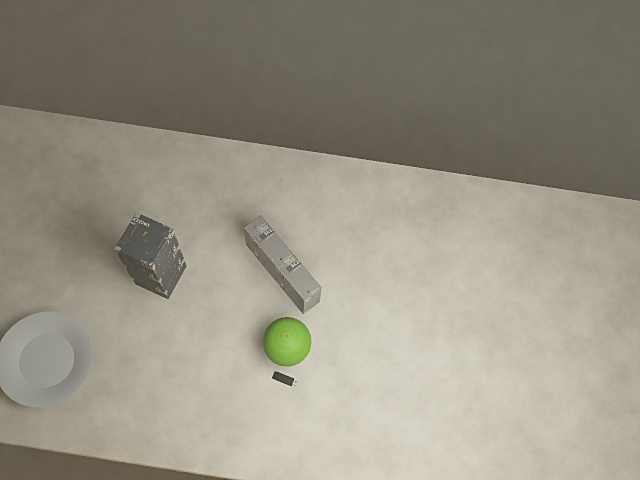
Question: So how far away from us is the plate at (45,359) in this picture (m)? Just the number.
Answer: 1.34

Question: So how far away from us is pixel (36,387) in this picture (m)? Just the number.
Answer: 1.32

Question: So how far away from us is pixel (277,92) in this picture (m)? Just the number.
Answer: 2.25

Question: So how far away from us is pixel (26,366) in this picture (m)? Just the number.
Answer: 1.33

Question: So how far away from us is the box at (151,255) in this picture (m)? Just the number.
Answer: 1.22

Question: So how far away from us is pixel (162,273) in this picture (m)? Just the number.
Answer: 1.29

